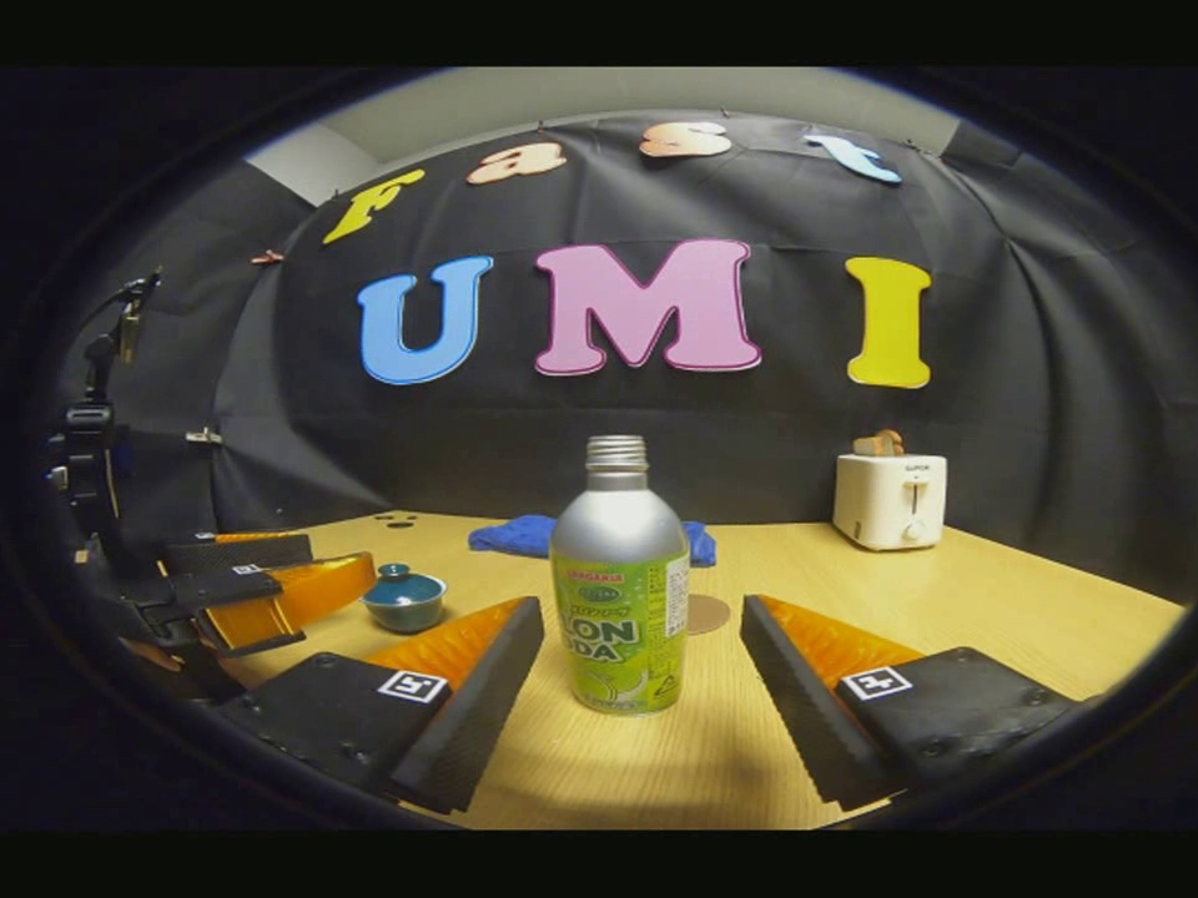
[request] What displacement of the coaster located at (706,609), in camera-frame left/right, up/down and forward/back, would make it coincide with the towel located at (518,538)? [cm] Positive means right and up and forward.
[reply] [-24, 4, 18]
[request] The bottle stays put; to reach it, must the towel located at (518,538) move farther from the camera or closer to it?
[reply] closer
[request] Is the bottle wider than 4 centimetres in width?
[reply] Yes.
